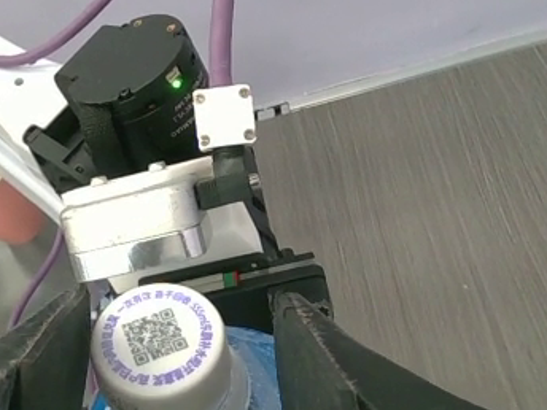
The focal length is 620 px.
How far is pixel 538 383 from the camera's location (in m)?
0.504

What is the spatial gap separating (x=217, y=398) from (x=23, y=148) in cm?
26.6

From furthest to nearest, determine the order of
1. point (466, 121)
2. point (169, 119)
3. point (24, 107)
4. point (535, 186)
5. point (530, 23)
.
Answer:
point (530, 23), point (466, 121), point (535, 186), point (24, 107), point (169, 119)

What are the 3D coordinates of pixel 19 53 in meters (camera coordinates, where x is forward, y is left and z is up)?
(0.377, 0.159, 0.096)

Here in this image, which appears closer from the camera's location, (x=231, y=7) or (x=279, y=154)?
(x=231, y=7)

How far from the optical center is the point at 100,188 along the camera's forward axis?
0.189m

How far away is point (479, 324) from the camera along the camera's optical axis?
1.782 ft

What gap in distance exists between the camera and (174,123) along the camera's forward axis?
0.840 feet

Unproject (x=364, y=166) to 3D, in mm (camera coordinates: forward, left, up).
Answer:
(674, -94, 40)

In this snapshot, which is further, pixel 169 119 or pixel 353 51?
pixel 353 51

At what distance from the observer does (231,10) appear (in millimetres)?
199

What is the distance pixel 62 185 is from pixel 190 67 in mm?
130

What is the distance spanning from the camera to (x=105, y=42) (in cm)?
27.1

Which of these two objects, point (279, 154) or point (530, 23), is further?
point (530, 23)

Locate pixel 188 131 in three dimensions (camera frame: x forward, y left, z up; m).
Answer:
(0.262, 0.036, 0.031)

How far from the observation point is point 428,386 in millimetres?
92

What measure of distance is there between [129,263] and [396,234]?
0.460 metres

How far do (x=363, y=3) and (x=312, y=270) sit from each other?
0.575 m

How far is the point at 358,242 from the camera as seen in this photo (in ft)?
2.034

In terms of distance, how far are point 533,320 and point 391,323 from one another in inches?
4.39

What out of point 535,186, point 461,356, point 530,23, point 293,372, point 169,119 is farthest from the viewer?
point 530,23

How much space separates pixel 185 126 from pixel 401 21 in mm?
564

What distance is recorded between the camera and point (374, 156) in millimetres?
678
